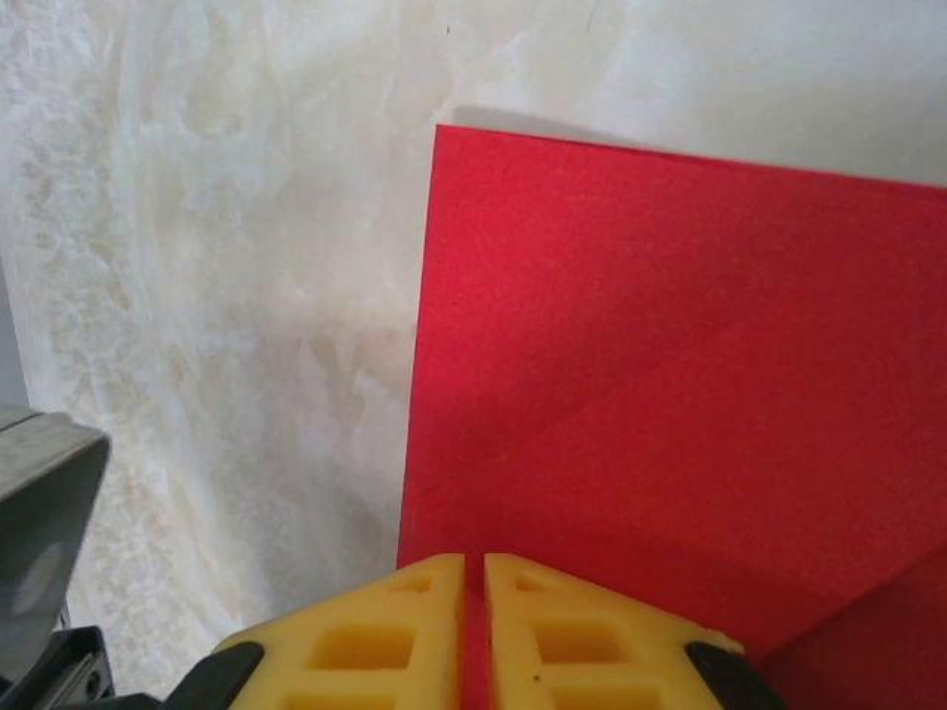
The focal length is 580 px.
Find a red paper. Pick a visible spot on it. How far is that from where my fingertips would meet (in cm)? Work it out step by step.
Where the fingertips would meet: at (477, 581), depth ≈ 9.3 cm
Red paper: at (678, 392), depth ≈ 6.6 cm
Forward = object depth - fingertip depth = 6.6 - 9.3 = -2.7 cm
Right of the fingertips ≈ 2.3 cm
Down from the fingertips ≈ -3.2 cm
Straight-line distance = √(forward² + right² + down²) = √((-2.7)² + 2.3² + (-3.2)²) = 4.8 cm
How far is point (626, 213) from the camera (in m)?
0.066
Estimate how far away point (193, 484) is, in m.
0.196
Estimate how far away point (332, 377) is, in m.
0.121
